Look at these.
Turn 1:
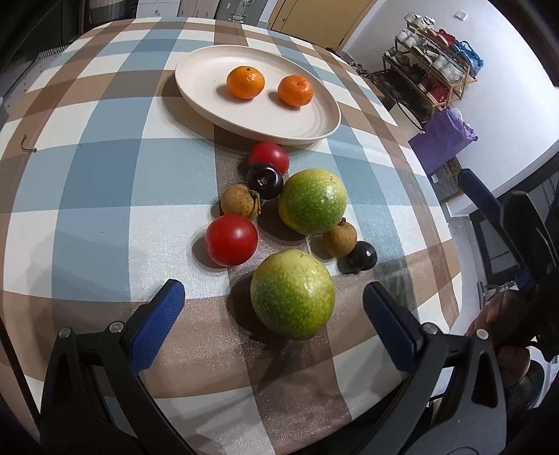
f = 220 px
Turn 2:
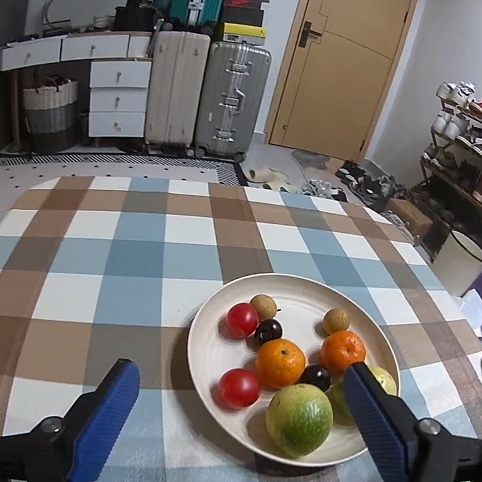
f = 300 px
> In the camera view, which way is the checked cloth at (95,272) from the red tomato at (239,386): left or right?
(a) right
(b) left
b
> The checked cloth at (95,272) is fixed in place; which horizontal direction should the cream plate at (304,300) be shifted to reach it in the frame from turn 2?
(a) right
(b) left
b
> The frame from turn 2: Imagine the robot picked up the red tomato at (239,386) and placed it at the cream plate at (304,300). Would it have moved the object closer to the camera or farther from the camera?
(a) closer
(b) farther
b
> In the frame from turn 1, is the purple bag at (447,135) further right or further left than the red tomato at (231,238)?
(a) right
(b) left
a
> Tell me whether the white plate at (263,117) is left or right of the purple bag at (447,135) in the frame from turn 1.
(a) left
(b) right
a
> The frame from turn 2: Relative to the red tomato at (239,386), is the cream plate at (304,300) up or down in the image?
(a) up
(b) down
a
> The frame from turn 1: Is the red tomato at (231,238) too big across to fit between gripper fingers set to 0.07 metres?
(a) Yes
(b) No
b
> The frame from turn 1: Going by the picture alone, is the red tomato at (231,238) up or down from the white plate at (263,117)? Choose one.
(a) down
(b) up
a
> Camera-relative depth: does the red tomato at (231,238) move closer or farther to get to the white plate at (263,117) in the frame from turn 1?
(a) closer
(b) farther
b
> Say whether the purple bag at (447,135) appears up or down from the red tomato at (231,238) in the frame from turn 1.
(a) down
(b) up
b
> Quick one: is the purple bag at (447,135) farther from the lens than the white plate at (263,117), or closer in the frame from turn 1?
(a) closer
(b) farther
b
